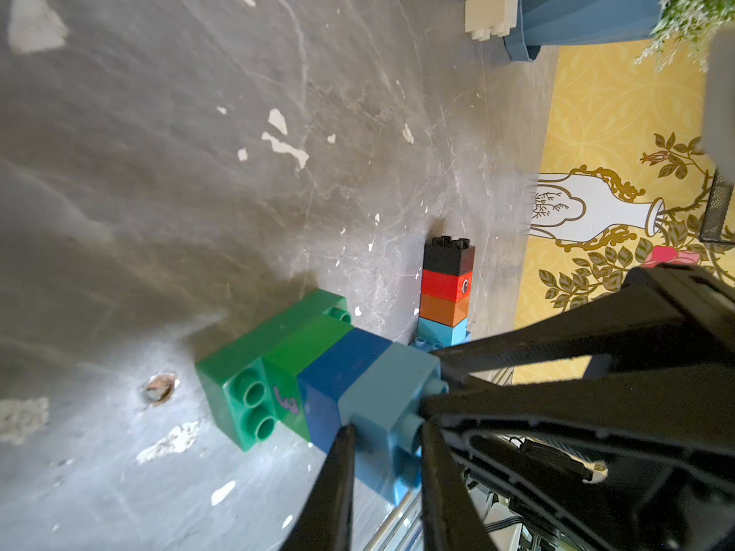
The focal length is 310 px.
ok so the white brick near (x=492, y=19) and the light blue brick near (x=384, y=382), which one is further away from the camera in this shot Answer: white brick
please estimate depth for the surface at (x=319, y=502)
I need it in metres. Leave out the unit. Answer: 0.066
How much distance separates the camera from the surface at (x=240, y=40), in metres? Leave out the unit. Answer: 0.108
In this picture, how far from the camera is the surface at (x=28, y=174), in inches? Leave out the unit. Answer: 3.0
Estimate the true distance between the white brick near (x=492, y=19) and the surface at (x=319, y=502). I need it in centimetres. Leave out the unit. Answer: 29.8
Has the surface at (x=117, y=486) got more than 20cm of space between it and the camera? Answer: no
